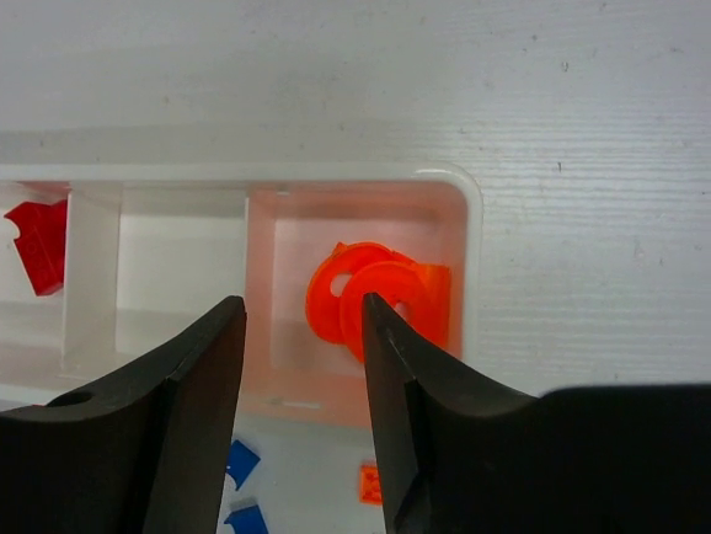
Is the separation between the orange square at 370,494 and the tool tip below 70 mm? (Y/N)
N

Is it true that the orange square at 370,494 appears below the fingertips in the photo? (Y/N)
Y

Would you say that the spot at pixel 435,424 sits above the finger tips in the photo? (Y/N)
N

